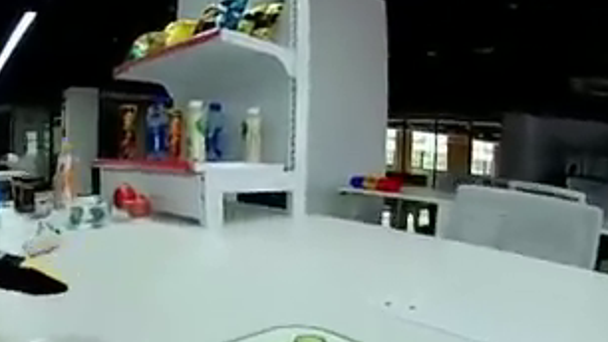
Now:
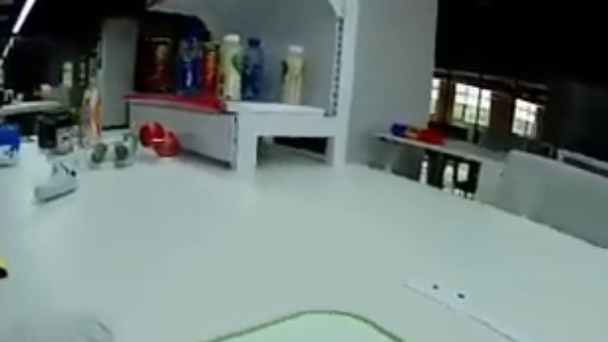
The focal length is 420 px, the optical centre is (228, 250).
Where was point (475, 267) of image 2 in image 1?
[425, 286]
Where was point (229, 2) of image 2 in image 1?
[191, 70]
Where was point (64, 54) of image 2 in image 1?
[28, 124]
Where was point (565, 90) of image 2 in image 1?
[519, 125]
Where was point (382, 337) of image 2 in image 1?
[340, 340]
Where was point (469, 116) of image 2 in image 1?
[428, 162]
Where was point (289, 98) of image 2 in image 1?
[249, 157]
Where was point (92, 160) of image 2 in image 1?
[71, 221]
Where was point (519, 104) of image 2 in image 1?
[476, 145]
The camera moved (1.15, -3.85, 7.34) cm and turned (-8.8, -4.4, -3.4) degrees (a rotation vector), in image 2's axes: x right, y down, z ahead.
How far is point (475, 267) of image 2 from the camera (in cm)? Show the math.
In image 1: (425, 286)
Lens distortion: too large to triangulate
Depth by eye ≈ 51.0 cm
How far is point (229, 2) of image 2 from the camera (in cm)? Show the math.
In image 1: (191, 70)
Lens distortion: too large to triangulate
Depth by eye ≈ 117.1 cm
